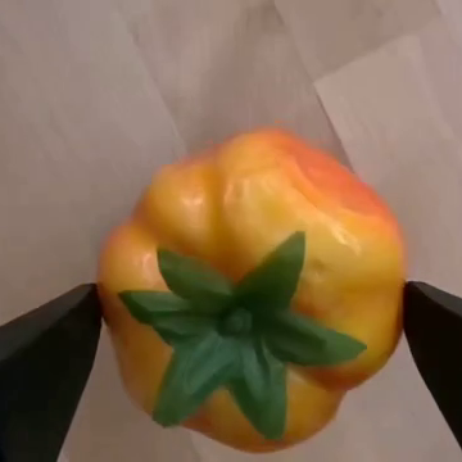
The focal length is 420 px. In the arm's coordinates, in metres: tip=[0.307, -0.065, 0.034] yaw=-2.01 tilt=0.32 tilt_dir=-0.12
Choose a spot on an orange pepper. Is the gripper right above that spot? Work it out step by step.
Orange pepper: pixel (254, 282)
Going straight down, the gripper lands at: (252, 303)
Gap right in the image ≈ 0.000 m
Gap up in the image ≈ 0.009 m
Image right, in the arm's axes = (cos(yaw), sin(yaw)) = (cos(-2.01), sin(-2.01)) = (-0.425, -0.905)
Image up, in the arm's axes = (-sin(yaw), cos(yaw)) = (0.905, -0.425)
Move = gap right × image right + gap up × image up = 0.000 × (-0.425, -0.905) + 0.009 × (0.905, -0.425) = (0.008, -0.004) m
Target = tip + move = (0.307, -0.065) + (0.008, -0.004) = (0.315, -0.069) m
Length of the move = √(0.008² + (-0.004)²) = 0.009 m
Lined up (within 0.02 m)? 0.009 < 0.02, so yes
